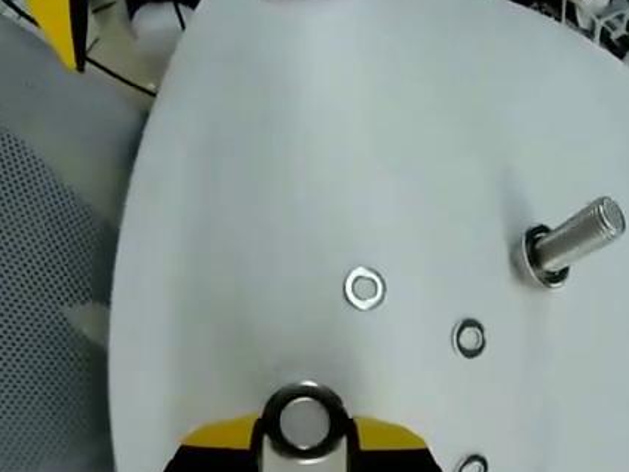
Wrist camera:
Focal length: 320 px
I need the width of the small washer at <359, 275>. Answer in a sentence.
To fit around the small washer at <359, 275>, the fingers should spread 19mm.
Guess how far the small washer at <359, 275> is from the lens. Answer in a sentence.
From the viewpoint of this photo, the small washer at <359, 275> is 141mm away.
